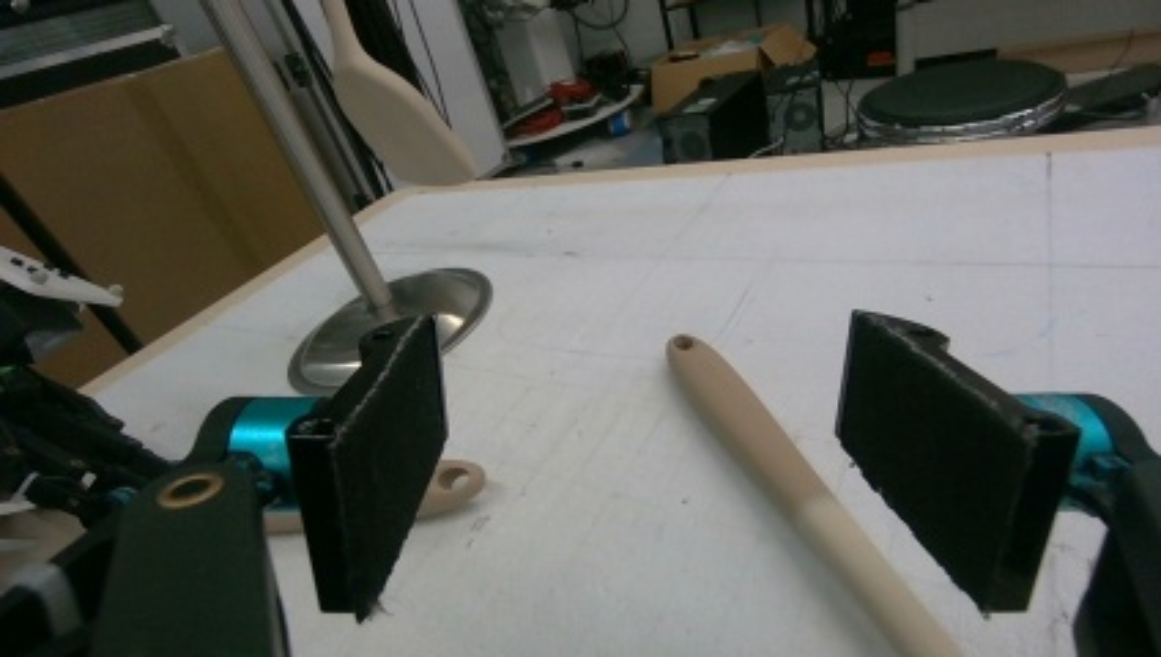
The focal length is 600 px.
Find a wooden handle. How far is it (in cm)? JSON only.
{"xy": [726, 403], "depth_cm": 23.3}
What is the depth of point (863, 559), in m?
0.17
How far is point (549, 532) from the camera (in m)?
0.23
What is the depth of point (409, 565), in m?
0.23
